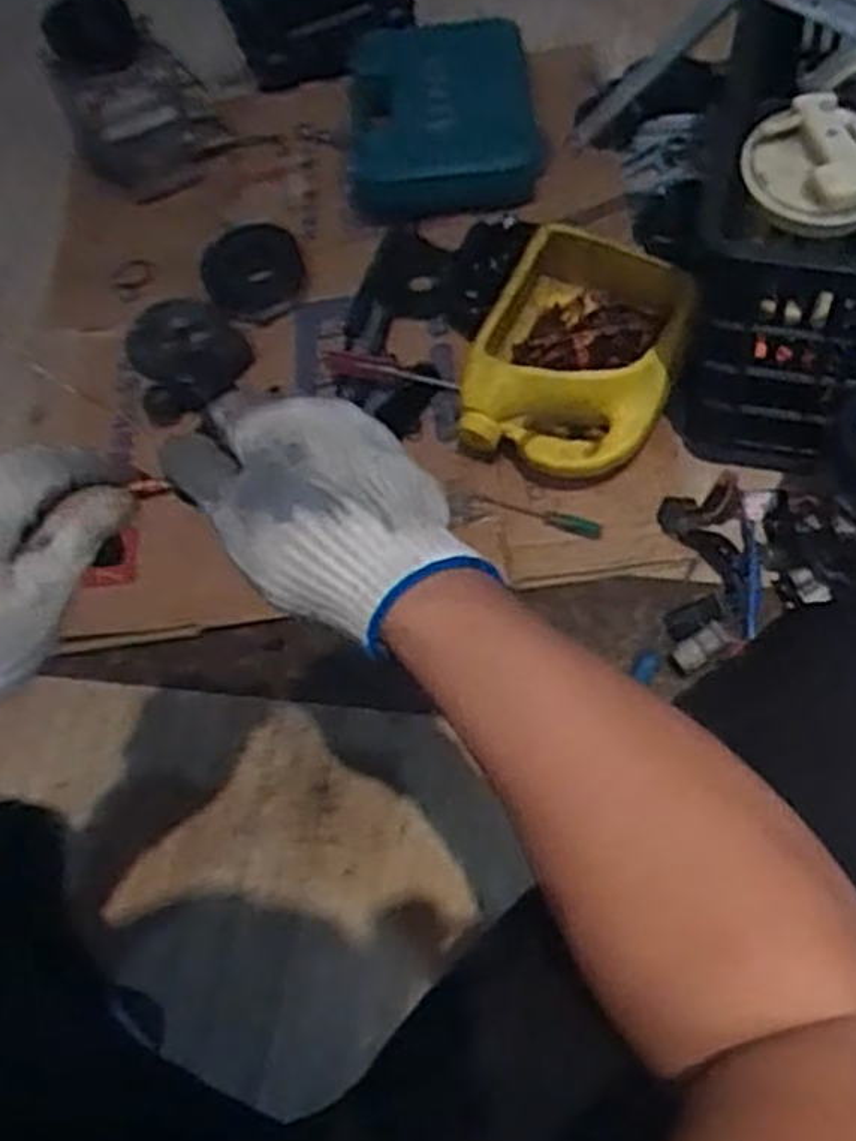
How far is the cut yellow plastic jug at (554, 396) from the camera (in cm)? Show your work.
Endpoints: (613, 240), (534, 472)
Actual span ≈ 22.1 cm
Span in pixels = √((613 − 534)² + (472 − 240)²) = 245 px
Focal length ≈ 1020 px
Distance = focal length × actual span ÷ span in pixels = 1020 × 22.1 ÷ 245 = 92.0 cm
